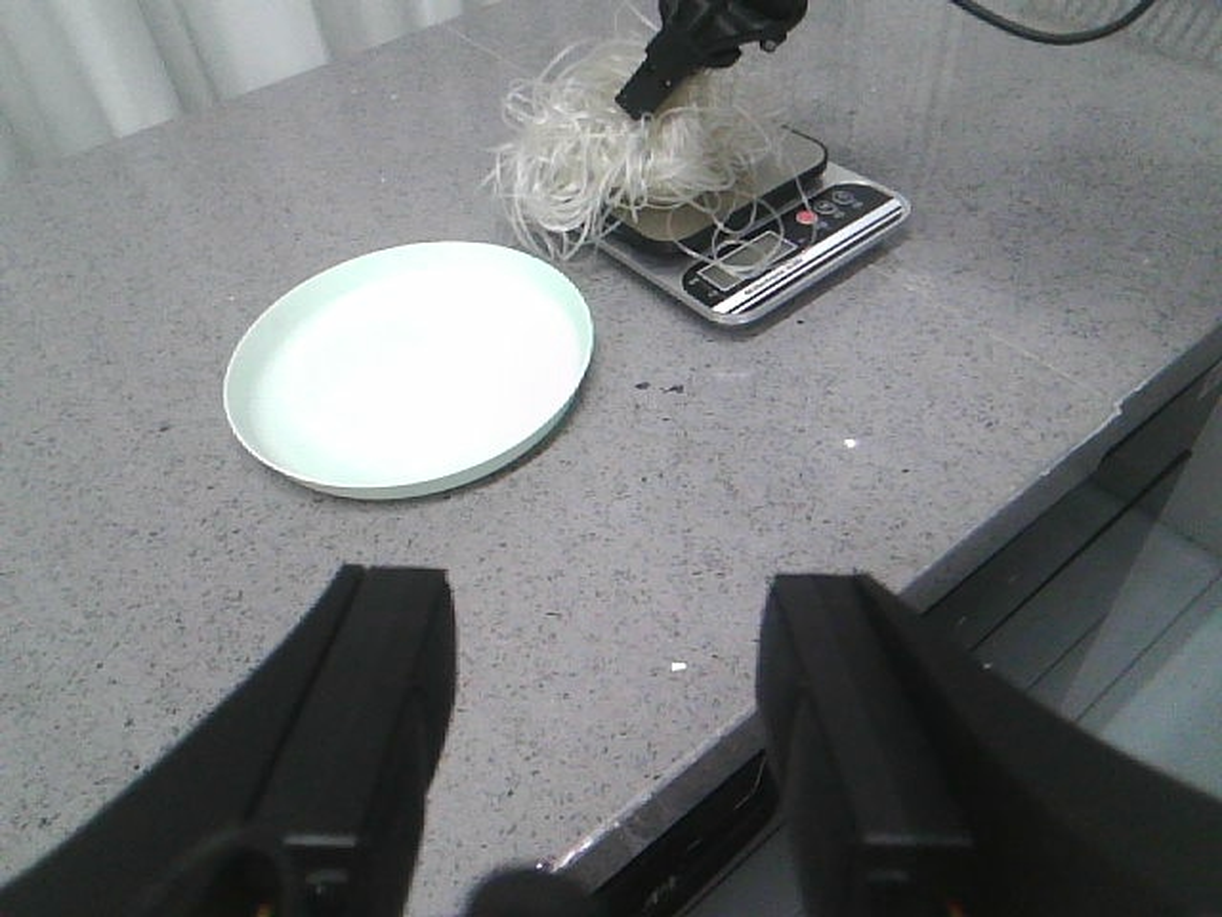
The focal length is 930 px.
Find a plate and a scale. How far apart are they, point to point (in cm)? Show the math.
Plate: at (413, 367), depth ≈ 48.6 cm
Scale: at (808, 214), depth ≈ 52.2 cm
Difference in the image plane ≈ 23.0 cm
Depth difference = 52.2 - 48.6 = 3.6 cm
Distance = √(difference in the image plane² + depth difference²) = √(23.0² + 3.6²) = 23.3 cm
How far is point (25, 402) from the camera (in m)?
0.500
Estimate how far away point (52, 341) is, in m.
0.537
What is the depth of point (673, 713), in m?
0.344
